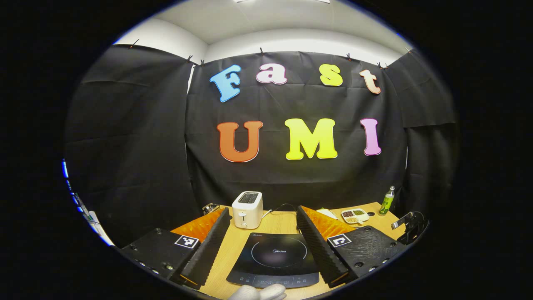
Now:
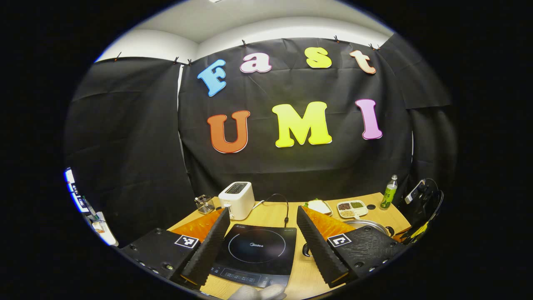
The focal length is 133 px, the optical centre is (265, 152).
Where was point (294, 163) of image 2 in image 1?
[301, 175]
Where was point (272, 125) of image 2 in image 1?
[284, 138]
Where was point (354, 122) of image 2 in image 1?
[358, 139]
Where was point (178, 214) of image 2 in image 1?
[177, 221]
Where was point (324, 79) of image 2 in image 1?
[334, 97]
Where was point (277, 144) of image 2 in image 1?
[287, 156]
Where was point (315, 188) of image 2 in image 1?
[320, 198]
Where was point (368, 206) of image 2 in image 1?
[368, 213]
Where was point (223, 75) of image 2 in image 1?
[237, 81]
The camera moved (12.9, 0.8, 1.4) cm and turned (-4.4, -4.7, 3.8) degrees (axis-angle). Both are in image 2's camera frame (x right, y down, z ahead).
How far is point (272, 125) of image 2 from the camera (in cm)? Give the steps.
Match in image 1: (284, 138)
Lens distortion: small
Without the rotation = (284, 138) rotated by (4.4, 4.7, -3.8) degrees = (294, 126)
Parallax in x = 294 − 272 = 22 px
Pixels from centre = 294 − 265 = 29 px
Depth = (focal length × move right − pixels from centre × move ahead) / parallax = (133 × 12.9 − 29 × 1.4) / 22 = (1715.7 − 40.6) / 22 = 1675.1 / 22 = 76.1 cm
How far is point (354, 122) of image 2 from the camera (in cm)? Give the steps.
Match in image 1: (358, 139)
Lens distortion: too large to triangulate
Depth ≈ 65.4 cm
